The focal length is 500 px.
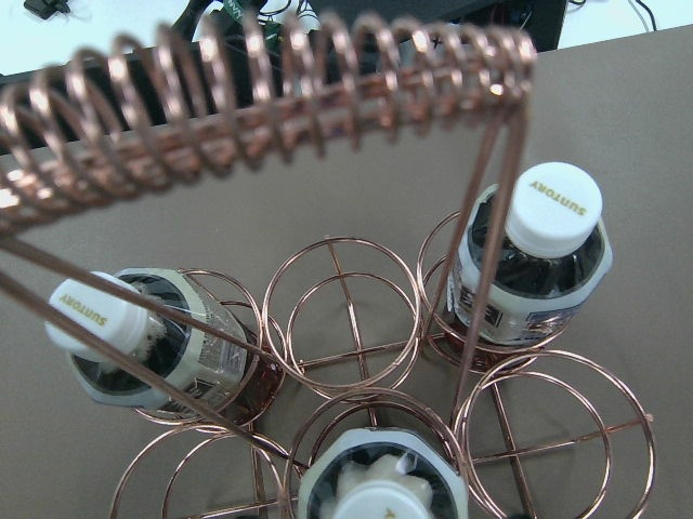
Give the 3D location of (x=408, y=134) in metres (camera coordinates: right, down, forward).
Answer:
(0.055, -0.114, 0.449)

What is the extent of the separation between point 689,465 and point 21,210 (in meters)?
0.395

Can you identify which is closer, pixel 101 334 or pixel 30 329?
pixel 101 334

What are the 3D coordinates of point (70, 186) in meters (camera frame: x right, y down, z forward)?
(-0.039, -0.011, 0.070)

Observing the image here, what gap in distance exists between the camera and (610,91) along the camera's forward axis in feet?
1.451

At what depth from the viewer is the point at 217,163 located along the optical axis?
0.071 meters

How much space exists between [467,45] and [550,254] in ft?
0.417

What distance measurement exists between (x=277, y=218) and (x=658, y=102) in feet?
1.127

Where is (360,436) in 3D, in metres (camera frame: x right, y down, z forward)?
(0.005, 0.064, 0.185)

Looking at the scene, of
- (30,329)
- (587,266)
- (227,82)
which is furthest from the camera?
(30,329)

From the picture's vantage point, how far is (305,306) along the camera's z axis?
399 mm

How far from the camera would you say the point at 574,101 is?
1.452 ft

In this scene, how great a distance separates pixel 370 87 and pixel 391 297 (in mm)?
327

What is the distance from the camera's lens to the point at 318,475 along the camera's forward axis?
0.592 feet

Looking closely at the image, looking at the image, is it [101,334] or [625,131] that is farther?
[625,131]

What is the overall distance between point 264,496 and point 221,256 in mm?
190

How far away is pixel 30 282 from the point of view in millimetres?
434

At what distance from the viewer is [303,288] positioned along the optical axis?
0.405m

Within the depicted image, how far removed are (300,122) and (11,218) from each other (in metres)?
0.044

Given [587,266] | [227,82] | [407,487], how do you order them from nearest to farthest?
[227,82] < [407,487] < [587,266]

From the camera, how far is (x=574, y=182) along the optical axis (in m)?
0.175

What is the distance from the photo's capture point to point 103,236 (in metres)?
0.444
